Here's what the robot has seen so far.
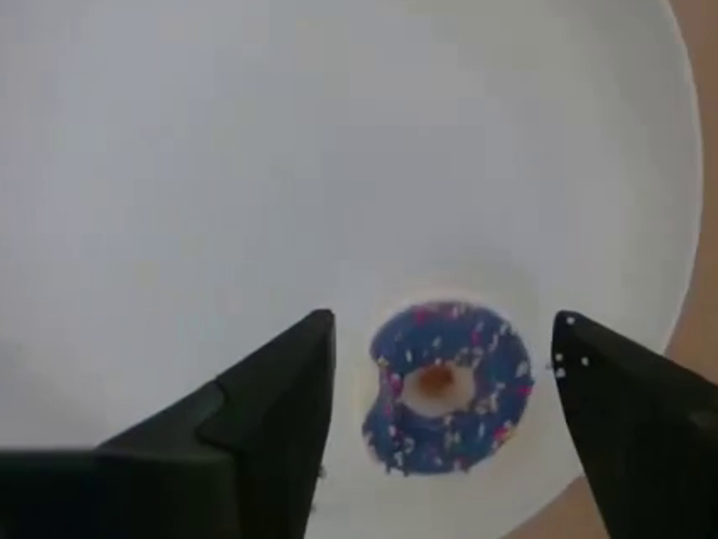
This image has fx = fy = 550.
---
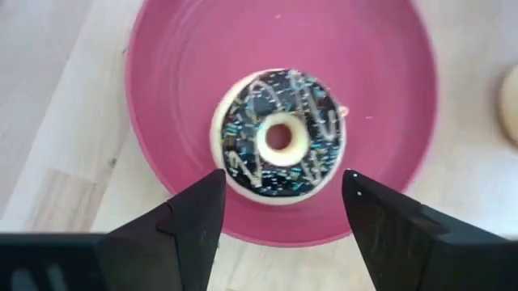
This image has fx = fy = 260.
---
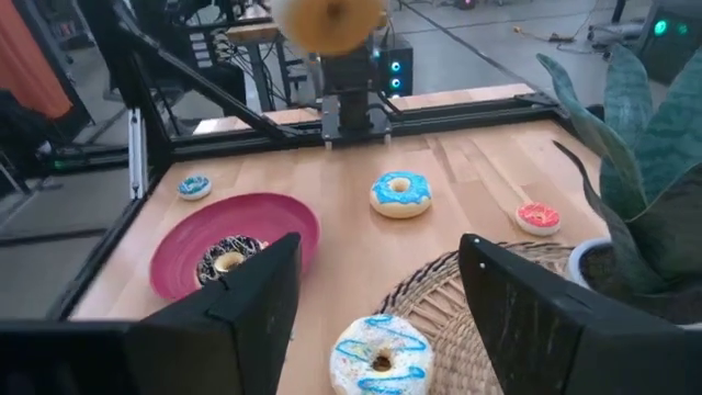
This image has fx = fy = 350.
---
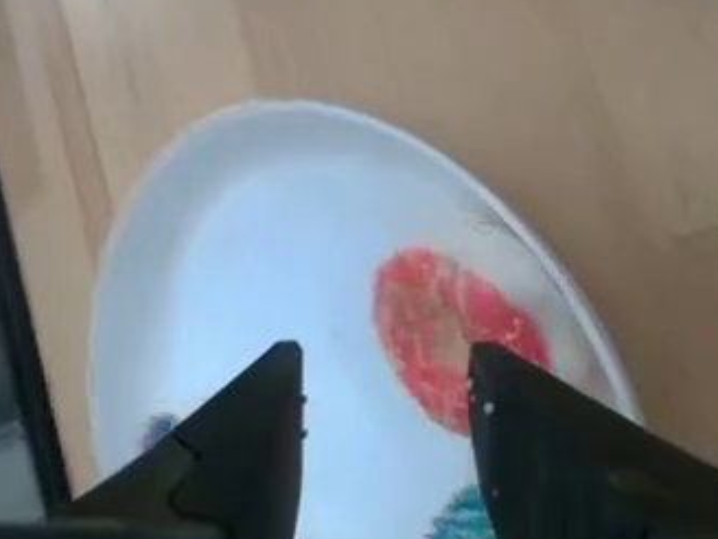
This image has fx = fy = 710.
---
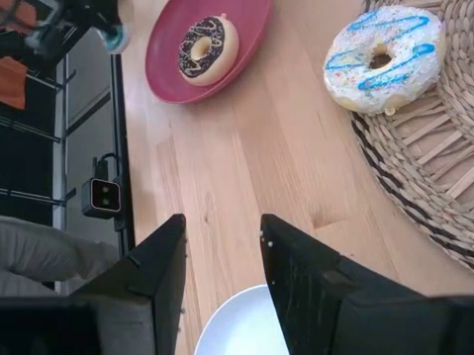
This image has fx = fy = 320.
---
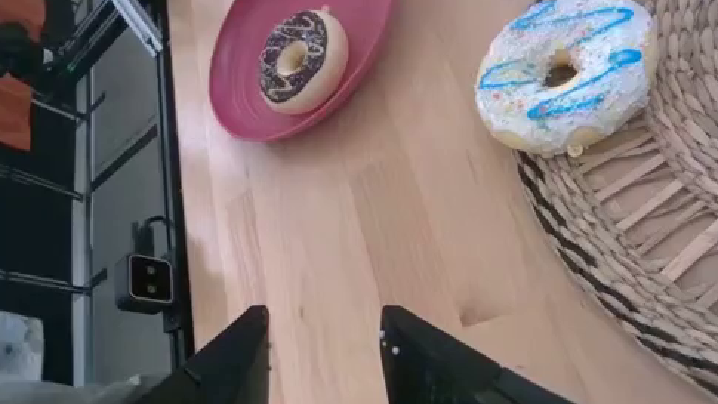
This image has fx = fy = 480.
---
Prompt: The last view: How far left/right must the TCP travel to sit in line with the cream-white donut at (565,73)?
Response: right by 13.3 cm

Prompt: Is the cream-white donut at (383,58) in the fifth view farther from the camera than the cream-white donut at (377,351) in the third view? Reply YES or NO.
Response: NO

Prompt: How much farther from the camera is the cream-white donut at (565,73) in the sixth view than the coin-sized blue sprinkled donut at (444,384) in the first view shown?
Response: 10.5 cm

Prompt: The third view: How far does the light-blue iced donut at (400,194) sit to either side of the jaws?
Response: right by 5.6 cm

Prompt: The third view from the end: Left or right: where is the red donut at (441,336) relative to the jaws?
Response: right

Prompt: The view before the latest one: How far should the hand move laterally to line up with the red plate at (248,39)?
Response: right by 4.5 cm

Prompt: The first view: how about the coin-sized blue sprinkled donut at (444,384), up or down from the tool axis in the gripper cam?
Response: down

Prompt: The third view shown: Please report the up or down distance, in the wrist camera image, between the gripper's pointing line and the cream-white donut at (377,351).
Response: down by 16.8 cm

